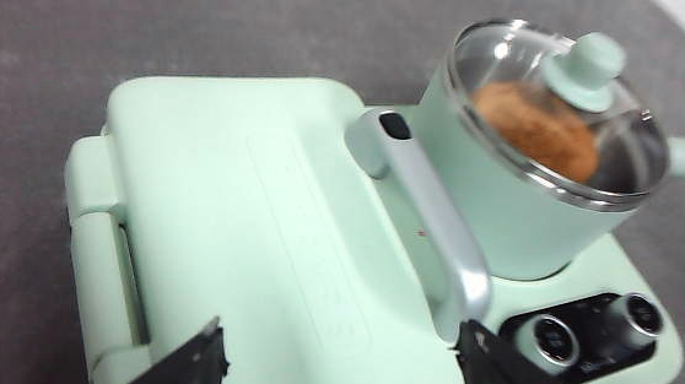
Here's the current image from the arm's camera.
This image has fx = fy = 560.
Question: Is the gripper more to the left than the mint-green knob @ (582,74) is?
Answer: yep

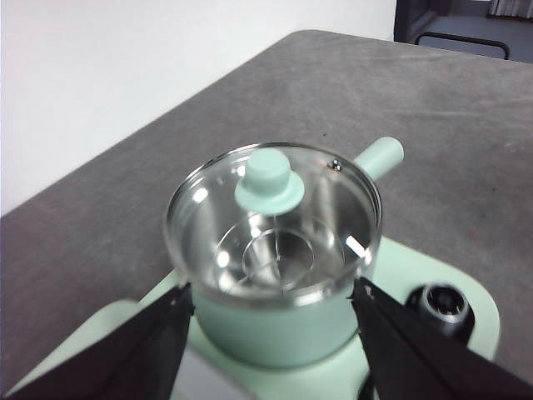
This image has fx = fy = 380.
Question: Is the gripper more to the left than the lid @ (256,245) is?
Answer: nope

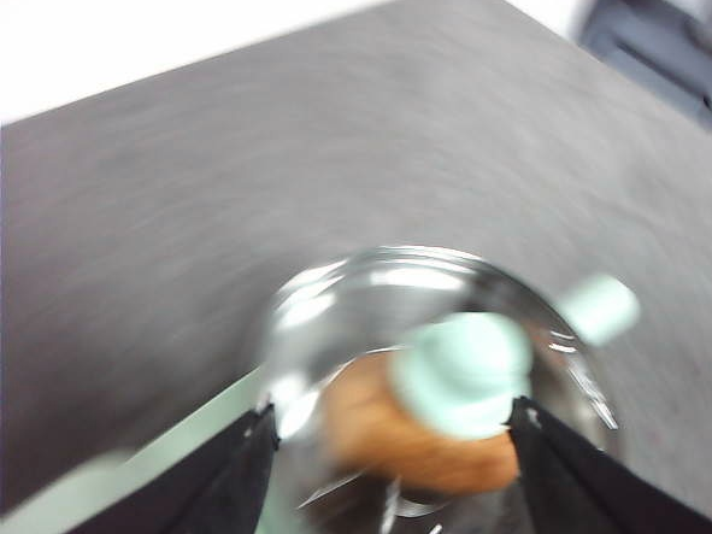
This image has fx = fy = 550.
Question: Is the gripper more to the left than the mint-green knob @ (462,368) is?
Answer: yep

